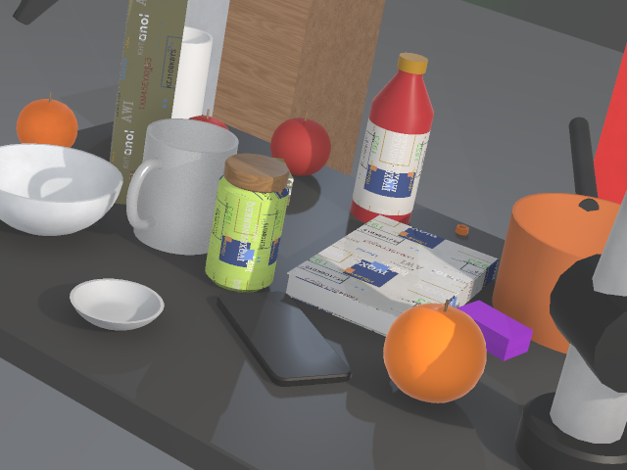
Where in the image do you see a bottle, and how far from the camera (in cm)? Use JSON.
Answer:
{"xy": [394, 145], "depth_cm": 137.2}

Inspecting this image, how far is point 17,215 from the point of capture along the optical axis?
1205 millimetres

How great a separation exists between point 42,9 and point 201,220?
1.688 ft

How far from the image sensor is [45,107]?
139.6cm

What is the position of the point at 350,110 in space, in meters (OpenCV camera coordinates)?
(0.099, -0.335, 3.569)

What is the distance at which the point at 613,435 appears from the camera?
1011mm

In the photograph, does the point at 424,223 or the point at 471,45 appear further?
the point at 471,45

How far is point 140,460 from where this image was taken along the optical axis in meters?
2.39

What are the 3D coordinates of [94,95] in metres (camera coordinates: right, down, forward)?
(-0.678, -0.433, 4.119)

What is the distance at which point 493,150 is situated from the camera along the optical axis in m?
4.31

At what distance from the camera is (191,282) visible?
1214 millimetres

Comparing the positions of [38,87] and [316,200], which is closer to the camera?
[316,200]

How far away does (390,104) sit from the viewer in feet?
4.47

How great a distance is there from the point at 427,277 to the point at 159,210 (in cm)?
26.1

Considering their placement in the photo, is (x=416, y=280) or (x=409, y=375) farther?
(x=416, y=280)

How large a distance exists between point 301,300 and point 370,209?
0.714 ft

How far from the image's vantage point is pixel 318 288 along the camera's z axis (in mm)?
1206

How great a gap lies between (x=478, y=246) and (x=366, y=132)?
0.17 m

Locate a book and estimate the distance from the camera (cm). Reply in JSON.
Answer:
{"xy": [389, 274], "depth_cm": 125.0}
